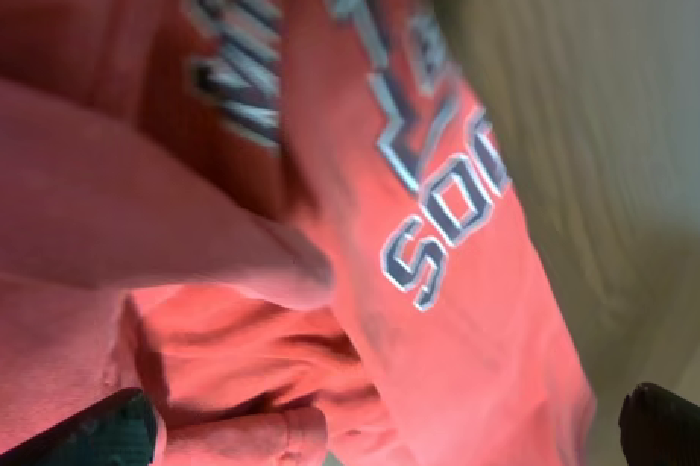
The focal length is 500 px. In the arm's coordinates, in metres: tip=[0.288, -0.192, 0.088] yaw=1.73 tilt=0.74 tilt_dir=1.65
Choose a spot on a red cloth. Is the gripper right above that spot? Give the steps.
Red cloth: pixel (49, 219)
Where the gripper would land: (257, 297)
Error right in the picture ≈ -0.037 m
Error up in the picture ≈ 0.033 m
Picture right, in the arm's axes = (cos(yaw), sin(yaw)) = (cos(1.73), sin(1.73)) = (-0.159, 0.987)
Picture up, in the arm's axes = (-sin(yaw), cos(yaw)) = (-0.987, -0.159)
Move = error right × picture right + error up × picture up = -0.037 × (-0.159, 0.987) + 0.033 × (-0.987, -0.159) = (-0.027, -0.042) m
Target = tip + move = (0.288, -0.192) + (-0.027, -0.042) = (0.261, -0.234) m
Distance to move = √((-0.027)² + (-0.042)²) = 0.050 m
Lined up (within 0.02 m)? 0.050 ≥ 0.02, so no
